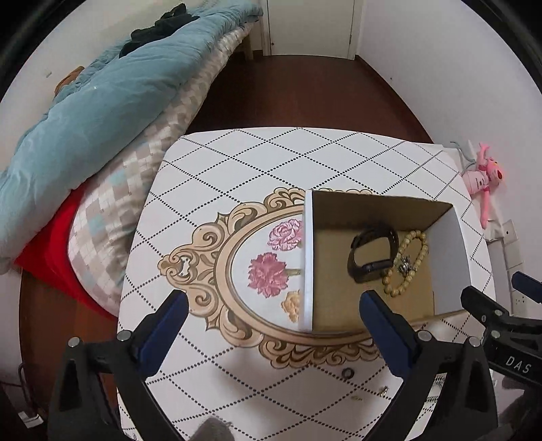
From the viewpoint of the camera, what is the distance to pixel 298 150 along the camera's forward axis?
0.30m

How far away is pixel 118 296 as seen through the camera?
24.0cm

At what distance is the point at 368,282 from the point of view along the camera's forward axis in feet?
0.69

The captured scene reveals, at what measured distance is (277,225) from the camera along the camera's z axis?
0.25 metres

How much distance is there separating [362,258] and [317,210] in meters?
0.08

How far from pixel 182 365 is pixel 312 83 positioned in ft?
5.34

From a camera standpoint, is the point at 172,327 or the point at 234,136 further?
the point at 234,136

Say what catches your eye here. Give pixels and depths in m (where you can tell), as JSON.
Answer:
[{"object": "black ring", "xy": [347, 374]}, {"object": "black wristband", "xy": [371, 253], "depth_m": 0.223}, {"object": "table", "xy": [271, 169], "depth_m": 0.283}, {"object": "blue duvet", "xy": [101, 101]}, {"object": "open cardboard box", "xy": [450, 244], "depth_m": 0.172}, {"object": "wooden bead bracelet", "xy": [408, 265]}]

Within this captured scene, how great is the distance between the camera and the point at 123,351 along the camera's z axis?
0.05 m

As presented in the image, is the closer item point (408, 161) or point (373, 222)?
point (373, 222)

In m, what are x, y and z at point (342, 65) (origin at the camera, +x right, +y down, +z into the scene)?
(0.644, -1.525, 1.396)

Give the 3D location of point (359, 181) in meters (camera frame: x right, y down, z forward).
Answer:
(0.122, -0.068, 0.269)

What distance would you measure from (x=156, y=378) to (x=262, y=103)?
1.31m

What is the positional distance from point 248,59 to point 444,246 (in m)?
2.14

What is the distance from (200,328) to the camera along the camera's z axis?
0.20 metres

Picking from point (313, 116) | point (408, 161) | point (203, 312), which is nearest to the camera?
point (203, 312)

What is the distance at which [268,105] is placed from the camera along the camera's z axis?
107.2cm

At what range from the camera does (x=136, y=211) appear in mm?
298
